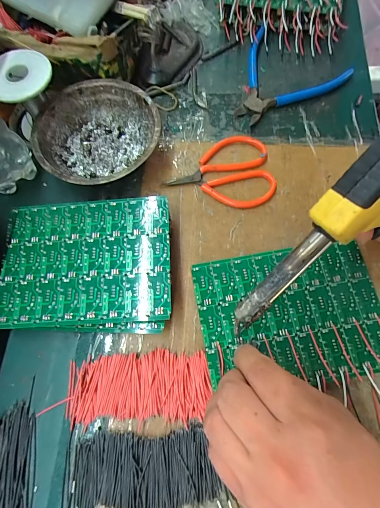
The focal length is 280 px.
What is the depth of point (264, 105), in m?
0.334
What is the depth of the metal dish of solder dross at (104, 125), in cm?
30.1
